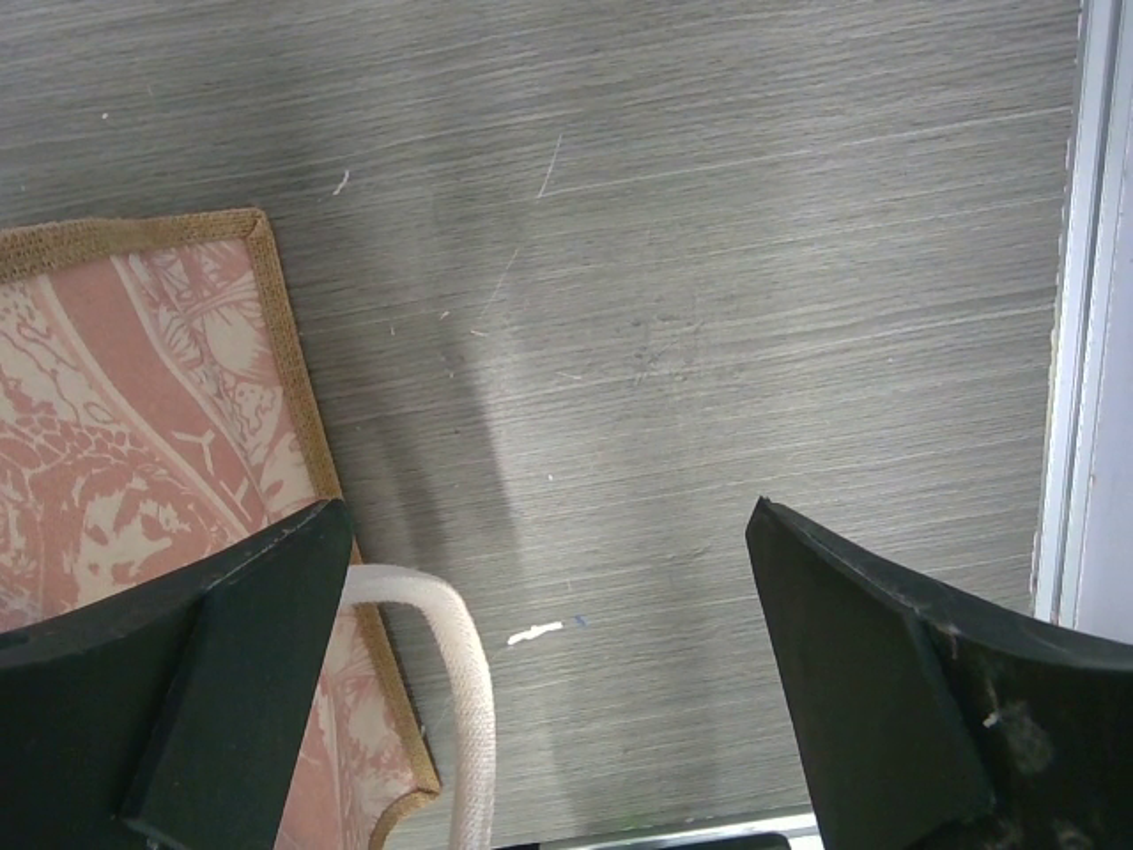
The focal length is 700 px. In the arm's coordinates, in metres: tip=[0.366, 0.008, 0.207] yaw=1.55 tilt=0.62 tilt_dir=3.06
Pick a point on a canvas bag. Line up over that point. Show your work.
Canvas bag: pixel (123, 425)
Spot straight below the gripper: (534, 368)
Offset right in the image ~ -0.111 m
Offset up in the image ~ 0.011 m (measured in the arm's xy plane; from this camera angle, the point appears below the landing spot)
Image right, in the arm's axes = (cos(yaw), sin(yaw)) = (cos(1.55), sin(1.55)) = (0.021, 1.000)
Image up, in the arm's axes = (-sin(yaw), cos(yaw)) = (-1.000, 0.021)
Move = offset right * image right + offset up * image up = -0.111 * (0.021, 1.000) + 0.011 * (-1.000, 0.021) = (-0.013, -0.111) m
Target = tip + move = (0.366, 0.008) + (-0.013, -0.111) = (0.353, -0.103) m
Length of the move = sqrt((-0.013)**2 + (-0.111)**2) = 0.112 m
Lined up to begin with (within 0.02 m)? 0.112 >= 0.02, so no
